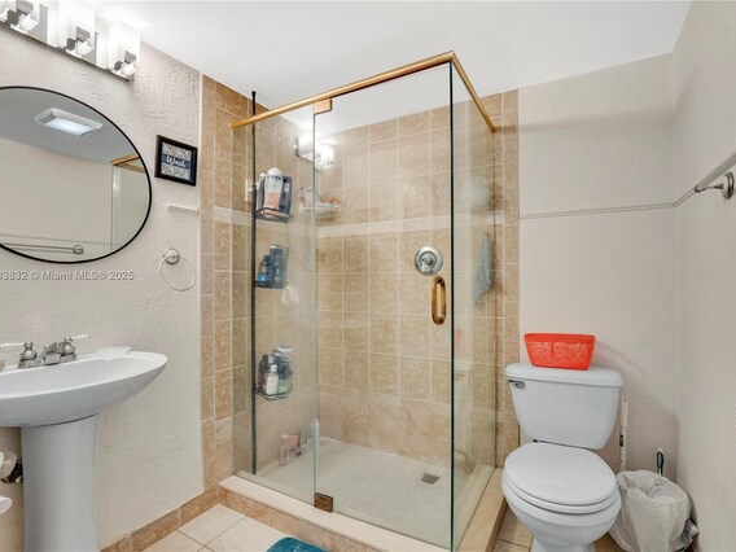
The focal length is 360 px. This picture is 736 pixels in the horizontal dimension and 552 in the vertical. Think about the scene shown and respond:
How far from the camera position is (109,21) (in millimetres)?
1525

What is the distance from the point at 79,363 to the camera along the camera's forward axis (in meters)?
1.33

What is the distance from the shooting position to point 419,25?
1.53m

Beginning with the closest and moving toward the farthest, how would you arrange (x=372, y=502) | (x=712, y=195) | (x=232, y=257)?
1. (x=712, y=195)
2. (x=372, y=502)
3. (x=232, y=257)

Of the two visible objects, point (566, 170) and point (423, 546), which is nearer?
point (423, 546)

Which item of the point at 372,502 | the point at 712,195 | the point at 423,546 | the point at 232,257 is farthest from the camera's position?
the point at 232,257

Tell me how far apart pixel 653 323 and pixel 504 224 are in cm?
86

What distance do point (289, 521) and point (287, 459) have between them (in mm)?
343

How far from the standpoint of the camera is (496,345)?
2018mm

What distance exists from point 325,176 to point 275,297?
73cm

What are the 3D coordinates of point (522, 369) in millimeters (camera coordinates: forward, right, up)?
(1711, 751, -454)

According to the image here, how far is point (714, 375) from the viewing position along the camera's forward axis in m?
1.19

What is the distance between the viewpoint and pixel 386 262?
2.14 meters

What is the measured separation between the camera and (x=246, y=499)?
182cm

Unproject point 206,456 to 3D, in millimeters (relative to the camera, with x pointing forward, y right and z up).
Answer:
(1896, -830, -934)

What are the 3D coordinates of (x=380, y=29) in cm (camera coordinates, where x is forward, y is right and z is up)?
(156, 6, 107)

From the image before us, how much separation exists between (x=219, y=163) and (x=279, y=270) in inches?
25.6

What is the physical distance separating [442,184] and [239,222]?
1.14 m

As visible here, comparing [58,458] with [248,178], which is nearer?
[58,458]

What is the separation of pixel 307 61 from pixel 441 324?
145cm

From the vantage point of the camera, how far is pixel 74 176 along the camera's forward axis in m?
1.42

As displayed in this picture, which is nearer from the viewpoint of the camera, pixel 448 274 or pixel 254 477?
pixel 448 274

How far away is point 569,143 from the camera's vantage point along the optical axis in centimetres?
187
